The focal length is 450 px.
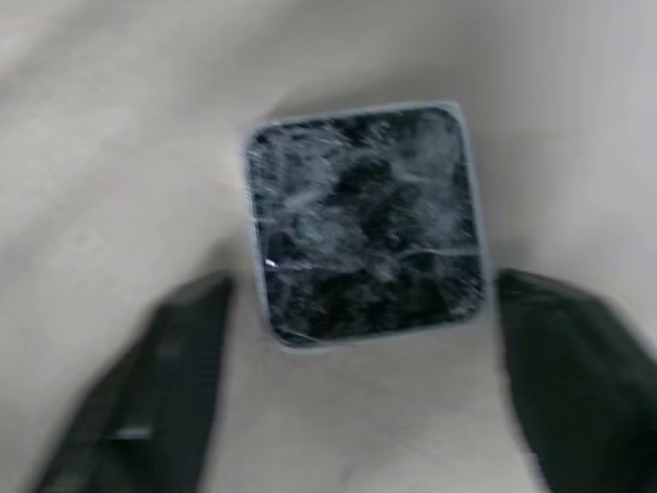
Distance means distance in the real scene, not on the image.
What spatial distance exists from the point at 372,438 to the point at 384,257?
0.041m

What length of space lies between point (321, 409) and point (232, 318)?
0.090 feet

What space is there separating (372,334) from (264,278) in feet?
0.087

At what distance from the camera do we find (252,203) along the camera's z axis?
0.088 metres

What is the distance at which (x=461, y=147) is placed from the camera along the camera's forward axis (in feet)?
0.297

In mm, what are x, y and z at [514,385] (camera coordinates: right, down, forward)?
(34, 25, 83)

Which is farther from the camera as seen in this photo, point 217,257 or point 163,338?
point 217,257

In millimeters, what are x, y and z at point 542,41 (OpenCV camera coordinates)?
(51, -48, 108)

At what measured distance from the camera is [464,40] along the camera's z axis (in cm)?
10.6

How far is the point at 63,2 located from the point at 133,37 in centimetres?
1.7

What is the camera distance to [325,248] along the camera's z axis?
0.283ft

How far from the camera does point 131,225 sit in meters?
0.098

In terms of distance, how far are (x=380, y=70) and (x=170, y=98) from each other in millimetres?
47

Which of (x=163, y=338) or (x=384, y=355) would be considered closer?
(x=163, y=338)

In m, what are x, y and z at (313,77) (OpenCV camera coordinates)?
(-0.003, -0.038, 0.102)

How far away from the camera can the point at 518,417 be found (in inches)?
3.25

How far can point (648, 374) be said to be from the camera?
63mm

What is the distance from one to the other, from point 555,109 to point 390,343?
6.7 cm

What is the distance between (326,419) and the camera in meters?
0.096

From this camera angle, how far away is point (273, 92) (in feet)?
0.331
